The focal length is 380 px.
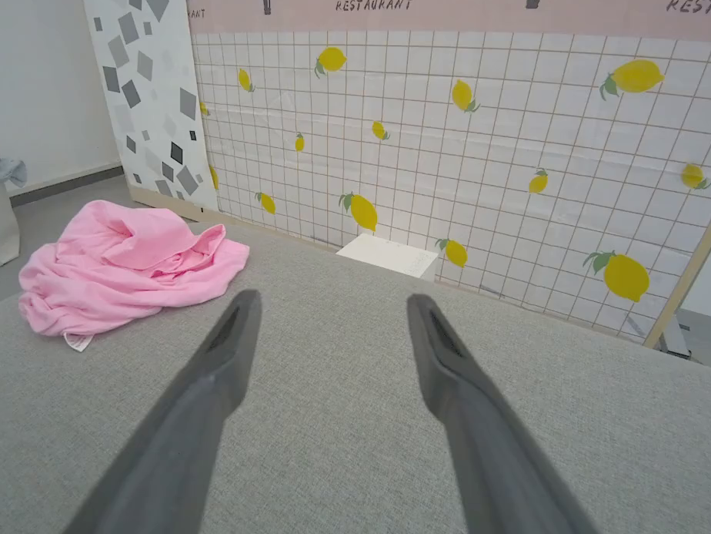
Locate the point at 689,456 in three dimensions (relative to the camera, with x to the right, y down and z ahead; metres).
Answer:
(0.220, 0.125, 0.261)

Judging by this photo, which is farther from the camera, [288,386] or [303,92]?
[303,92]

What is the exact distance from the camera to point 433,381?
87 mm

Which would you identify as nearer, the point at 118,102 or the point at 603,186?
the point at 603,186

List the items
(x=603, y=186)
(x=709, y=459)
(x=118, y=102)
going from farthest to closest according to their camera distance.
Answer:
(x=118, y=102) → (x=603, y=186) → (x=709, y=459)

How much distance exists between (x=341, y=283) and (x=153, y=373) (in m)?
0.212

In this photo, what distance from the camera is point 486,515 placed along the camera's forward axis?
6.3 cm

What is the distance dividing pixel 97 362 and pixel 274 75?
2.886 ft

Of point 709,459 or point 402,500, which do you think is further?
point 709,459

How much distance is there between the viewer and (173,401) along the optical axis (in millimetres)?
71

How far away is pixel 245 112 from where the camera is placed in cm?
106.1

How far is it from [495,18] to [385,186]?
0.398 metres

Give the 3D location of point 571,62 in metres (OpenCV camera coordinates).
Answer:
(0.373, -0.355, 0.683)

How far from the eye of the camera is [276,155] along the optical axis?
3.537ft

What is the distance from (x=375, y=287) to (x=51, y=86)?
6.233ft

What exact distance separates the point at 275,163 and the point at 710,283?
3.555 ft

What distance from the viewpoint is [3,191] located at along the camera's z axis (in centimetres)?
112.8

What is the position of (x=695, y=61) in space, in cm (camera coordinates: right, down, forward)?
(52.5, -31.7, 60.7)

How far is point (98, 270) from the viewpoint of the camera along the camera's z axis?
361 mm

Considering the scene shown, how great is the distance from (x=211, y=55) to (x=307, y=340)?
3.356 ft

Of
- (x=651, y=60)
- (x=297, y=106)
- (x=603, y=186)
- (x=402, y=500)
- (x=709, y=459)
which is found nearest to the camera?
(x=402, y=500)

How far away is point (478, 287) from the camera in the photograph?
0.948 metres

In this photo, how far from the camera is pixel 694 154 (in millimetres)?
657
